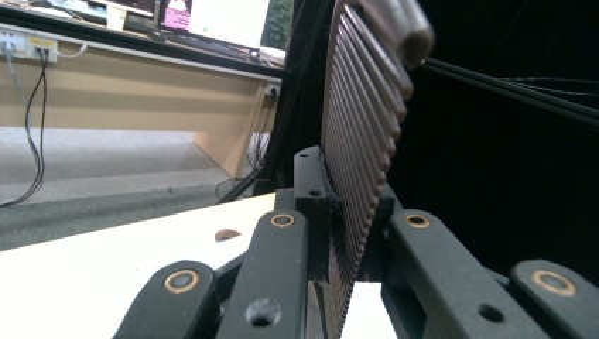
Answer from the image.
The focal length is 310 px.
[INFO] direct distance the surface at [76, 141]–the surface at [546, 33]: 2276 millimeters
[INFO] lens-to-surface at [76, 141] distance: 1811 millimeters
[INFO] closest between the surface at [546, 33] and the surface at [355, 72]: the surface at [355, 72]
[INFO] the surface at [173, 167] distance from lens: 1896 millimeters
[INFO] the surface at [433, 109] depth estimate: 1123 millimeters
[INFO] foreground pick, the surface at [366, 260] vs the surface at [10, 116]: the surface at [366, 260]
